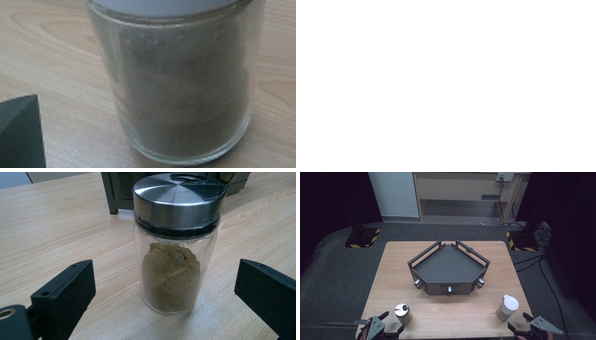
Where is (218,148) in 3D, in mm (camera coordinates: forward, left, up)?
(128, -26, -24)

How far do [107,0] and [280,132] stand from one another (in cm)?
9.6

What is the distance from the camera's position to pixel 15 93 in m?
0.185

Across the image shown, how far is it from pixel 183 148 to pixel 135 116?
0.021 metres

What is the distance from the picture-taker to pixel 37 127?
9.1 centimetres

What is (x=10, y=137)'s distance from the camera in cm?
7.9

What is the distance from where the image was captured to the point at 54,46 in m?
0.207

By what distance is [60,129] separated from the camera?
16.4 centimetres

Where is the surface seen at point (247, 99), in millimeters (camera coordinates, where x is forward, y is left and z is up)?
(126, -36, -6)

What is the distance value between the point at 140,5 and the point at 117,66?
0.088ft

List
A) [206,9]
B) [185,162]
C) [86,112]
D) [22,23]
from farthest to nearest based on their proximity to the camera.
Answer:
[22,23]
[86,112]
[185,162]
[206,9]

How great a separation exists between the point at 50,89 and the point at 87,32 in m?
0.047

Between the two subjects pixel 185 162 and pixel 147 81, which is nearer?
pixel 147 81

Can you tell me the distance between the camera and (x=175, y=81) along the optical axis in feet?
0.332

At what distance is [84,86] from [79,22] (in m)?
0.056

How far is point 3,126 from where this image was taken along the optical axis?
7.8 cm

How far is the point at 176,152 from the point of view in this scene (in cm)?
12.7

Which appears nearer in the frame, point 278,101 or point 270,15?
point 278,101

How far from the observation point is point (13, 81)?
0.191 m

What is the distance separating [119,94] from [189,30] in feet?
0.135

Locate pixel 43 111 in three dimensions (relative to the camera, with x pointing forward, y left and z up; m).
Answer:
(0.174, 0.049, -0.013)

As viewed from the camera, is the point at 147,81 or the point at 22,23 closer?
the point at 147,81

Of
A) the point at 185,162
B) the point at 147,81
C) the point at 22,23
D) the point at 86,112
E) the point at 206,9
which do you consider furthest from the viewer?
the point at 22,23
